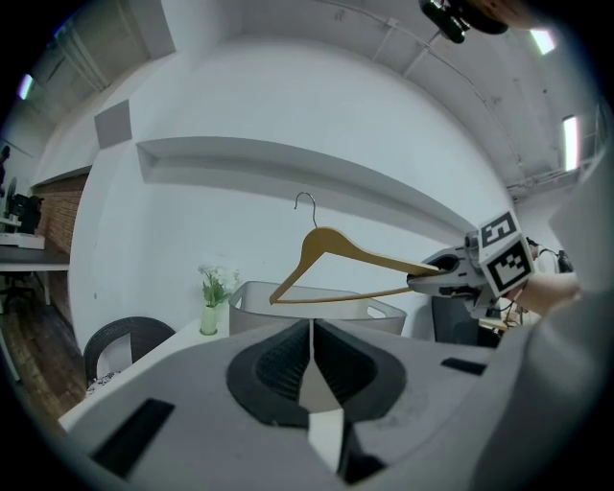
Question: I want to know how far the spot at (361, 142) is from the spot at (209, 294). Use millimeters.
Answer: approximately 845 millimeters

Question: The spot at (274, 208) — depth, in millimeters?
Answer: approximately 602 millimeters

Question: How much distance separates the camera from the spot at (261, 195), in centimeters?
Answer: approximately 59.6 centimeters

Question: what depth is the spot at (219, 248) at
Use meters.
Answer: approximately 0.551 meters

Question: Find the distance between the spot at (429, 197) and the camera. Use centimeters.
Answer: approximately 58.7 centimeters

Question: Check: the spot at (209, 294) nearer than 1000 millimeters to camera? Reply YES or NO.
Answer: YES

